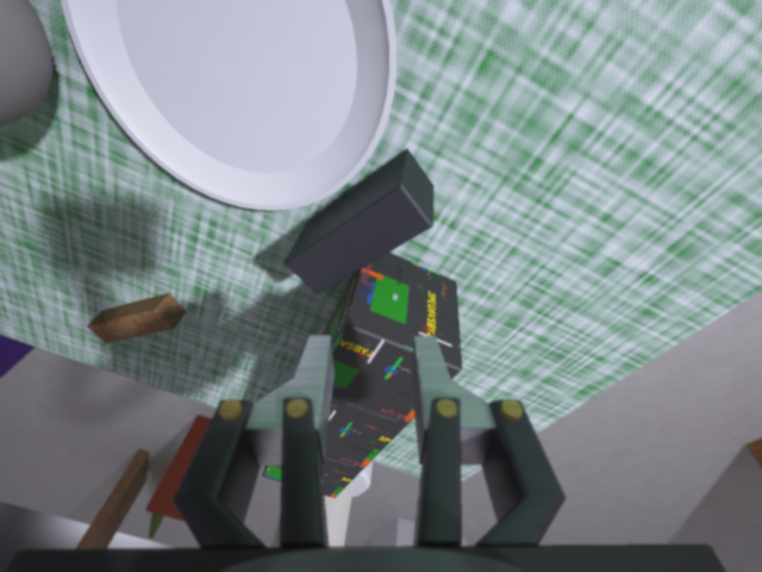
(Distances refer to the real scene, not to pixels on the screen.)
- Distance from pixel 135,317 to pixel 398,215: 19.5cm
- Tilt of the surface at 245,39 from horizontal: 0°
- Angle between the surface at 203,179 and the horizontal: 30°
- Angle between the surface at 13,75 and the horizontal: 80°
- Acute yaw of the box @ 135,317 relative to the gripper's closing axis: 21°
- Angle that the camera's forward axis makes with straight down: 40°
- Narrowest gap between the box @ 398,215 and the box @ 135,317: 11.7cm
